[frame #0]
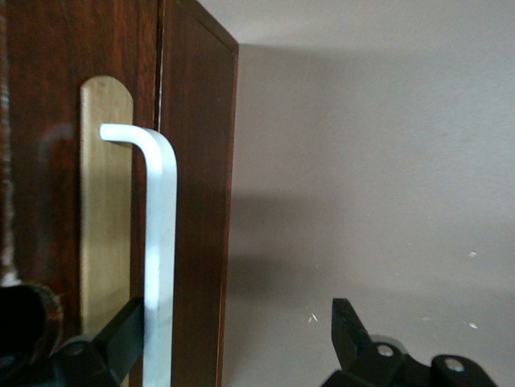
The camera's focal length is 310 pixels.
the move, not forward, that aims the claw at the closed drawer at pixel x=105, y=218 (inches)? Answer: left by 2.3 in / up by 2.2 in
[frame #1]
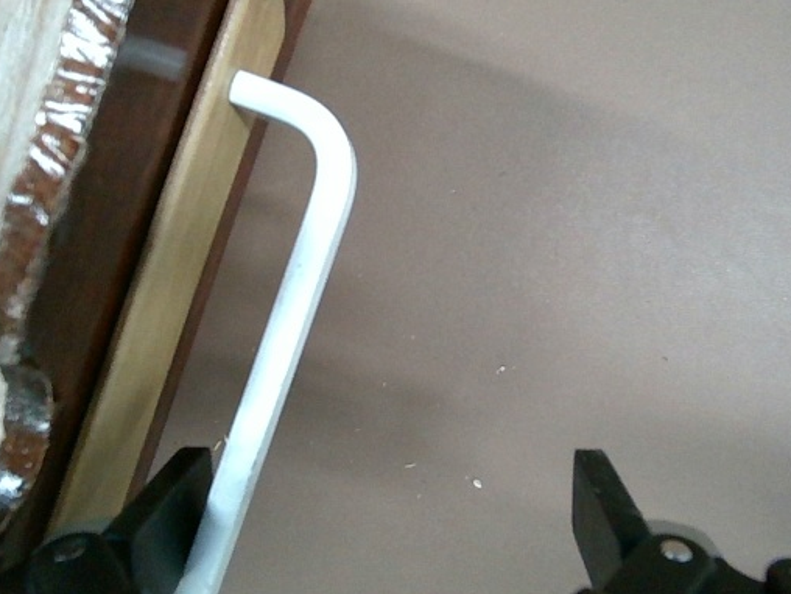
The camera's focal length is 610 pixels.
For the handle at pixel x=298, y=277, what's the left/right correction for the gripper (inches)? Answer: left by 0.7 in
